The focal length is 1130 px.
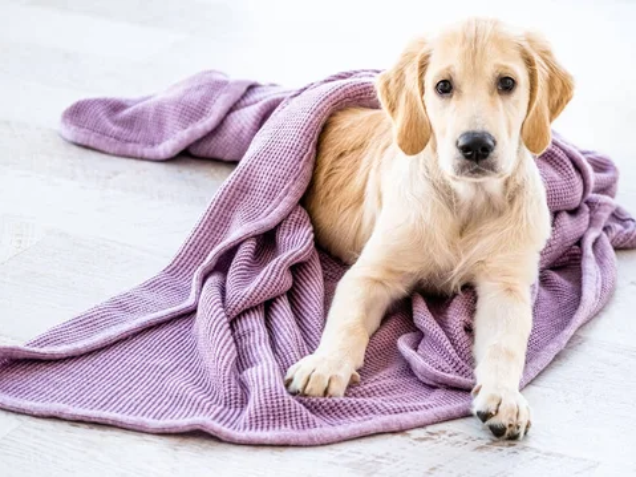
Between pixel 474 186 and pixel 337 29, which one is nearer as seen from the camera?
pixel 474 186

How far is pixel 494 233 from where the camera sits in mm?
2686

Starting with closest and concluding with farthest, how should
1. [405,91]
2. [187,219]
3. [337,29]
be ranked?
[405,91] < [187,219] < [337,29]

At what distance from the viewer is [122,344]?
2.54 metres

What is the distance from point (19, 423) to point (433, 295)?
1.09m

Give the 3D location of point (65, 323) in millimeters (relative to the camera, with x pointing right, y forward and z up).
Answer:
(-575, 2582, -194)

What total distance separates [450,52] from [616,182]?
3.91 feet

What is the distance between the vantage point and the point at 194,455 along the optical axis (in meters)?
2.18

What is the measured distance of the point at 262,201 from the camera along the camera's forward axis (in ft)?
9.91

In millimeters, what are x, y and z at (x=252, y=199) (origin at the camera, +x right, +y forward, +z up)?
(-175, 3032, 103)

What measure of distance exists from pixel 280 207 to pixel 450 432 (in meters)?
0.91

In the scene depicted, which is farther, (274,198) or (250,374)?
(274,198)

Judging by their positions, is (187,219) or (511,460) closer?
(511,460)

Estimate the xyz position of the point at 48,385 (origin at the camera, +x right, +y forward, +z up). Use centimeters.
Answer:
(-56, 236, -31)

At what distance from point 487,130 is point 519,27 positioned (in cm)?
32

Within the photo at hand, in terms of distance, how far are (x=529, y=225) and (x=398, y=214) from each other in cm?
31

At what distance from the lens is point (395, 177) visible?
280 centimetres

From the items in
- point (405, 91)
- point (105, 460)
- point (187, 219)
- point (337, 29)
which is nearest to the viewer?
point (105, 460)

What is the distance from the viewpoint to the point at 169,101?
369 centimetres

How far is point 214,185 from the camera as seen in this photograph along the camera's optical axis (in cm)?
353

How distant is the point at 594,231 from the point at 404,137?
0.83m

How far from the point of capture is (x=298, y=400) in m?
2.32

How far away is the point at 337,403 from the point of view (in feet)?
7.61
